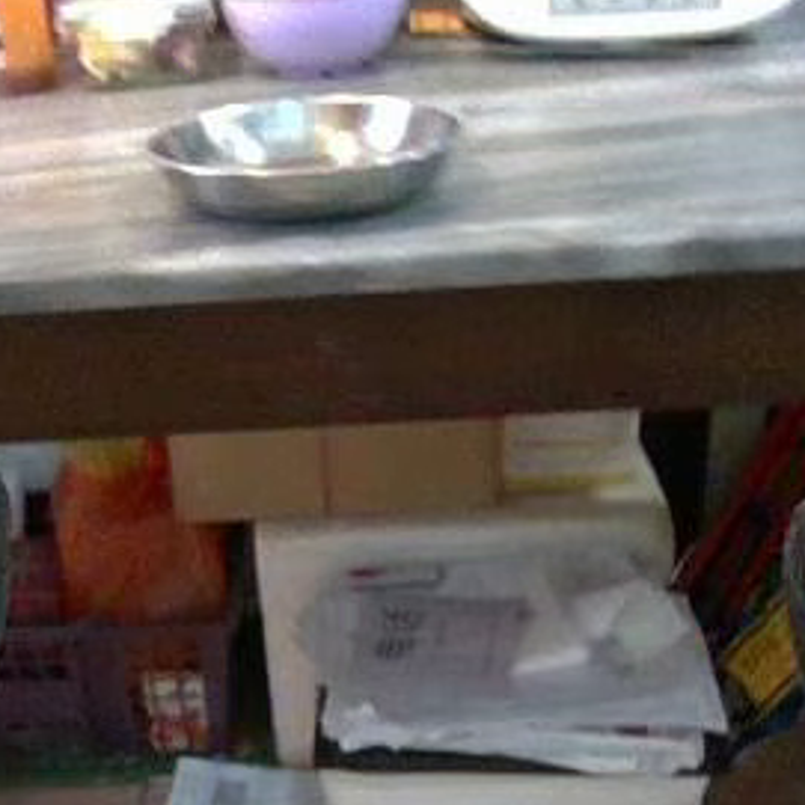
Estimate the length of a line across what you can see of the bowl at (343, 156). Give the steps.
Real size ≈ 13.1 cm
Edges: (163, 170), (450, 148)
Apparent size = √((450 - 163)² + (170 - 148)²) = 288 px
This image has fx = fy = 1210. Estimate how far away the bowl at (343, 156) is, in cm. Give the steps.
Depth = focal length · real size / apparent size = 1210 · 13.1 / 288 = 55.0 cm
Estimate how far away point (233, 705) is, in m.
1.255
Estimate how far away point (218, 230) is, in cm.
55.4
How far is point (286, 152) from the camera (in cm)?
62.7
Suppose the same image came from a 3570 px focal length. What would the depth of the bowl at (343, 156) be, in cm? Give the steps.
Depth = focal length · real size / apparent size = 3570 · 13.1 / 288 = 162.4 cm
